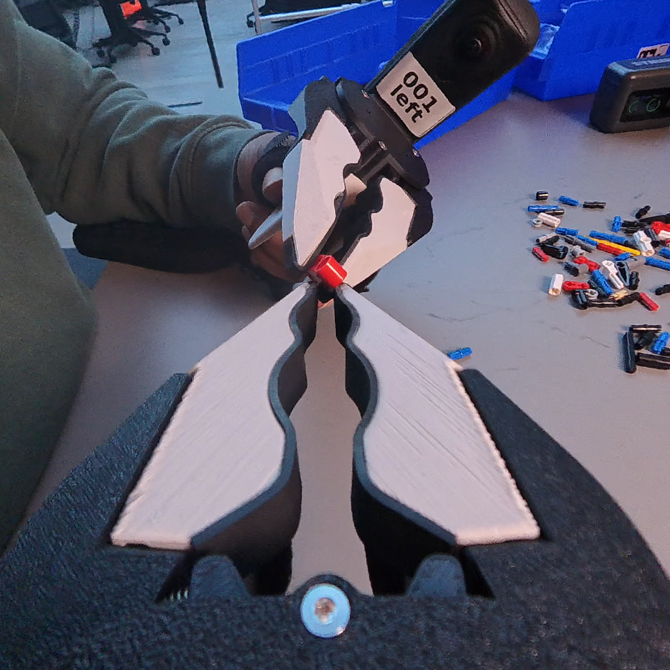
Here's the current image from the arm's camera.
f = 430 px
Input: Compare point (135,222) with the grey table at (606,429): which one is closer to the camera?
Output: The grey table at (606,429)
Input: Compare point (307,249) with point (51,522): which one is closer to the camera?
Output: Point (51,522)
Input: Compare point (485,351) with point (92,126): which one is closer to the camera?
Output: Point (485,351)
